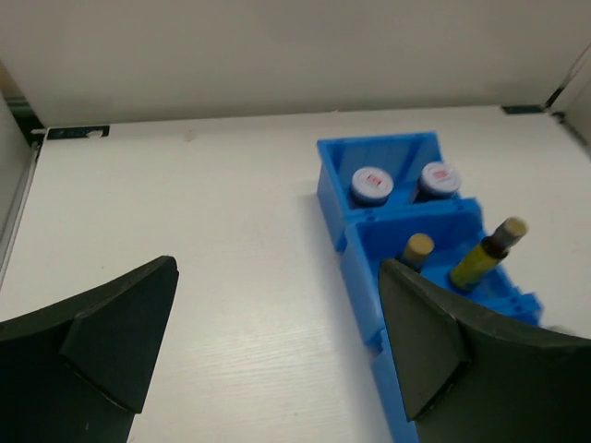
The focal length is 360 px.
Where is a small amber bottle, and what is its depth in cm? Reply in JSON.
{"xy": [487, 254], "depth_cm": 47.5}
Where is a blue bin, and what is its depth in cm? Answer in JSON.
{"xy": [403, 154], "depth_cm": 61.3}
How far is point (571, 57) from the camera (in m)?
0.80
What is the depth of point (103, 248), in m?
0.55
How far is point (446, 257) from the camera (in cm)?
58.4
